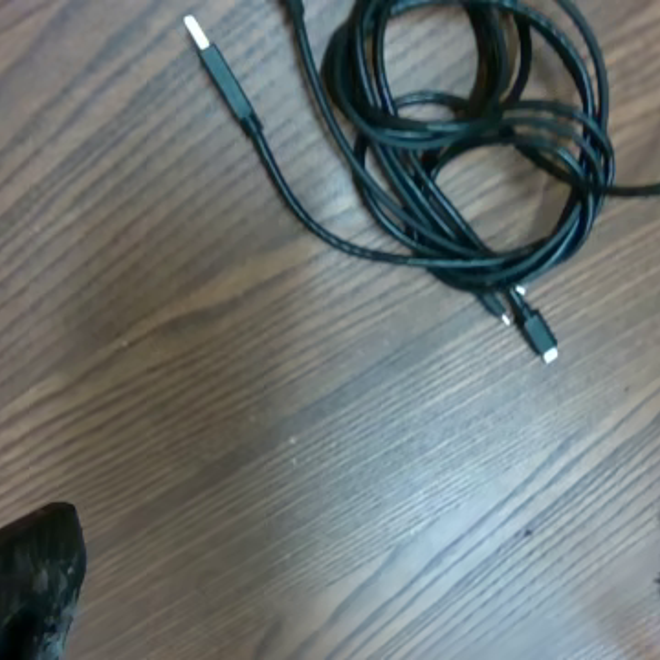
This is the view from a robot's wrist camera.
planar TCP move to the small plug connector at <217, 65>: left 6 cm, up 6 cm
jaw tips to the small plug connector at <217, 65> forward along the approach axis: 18 cm
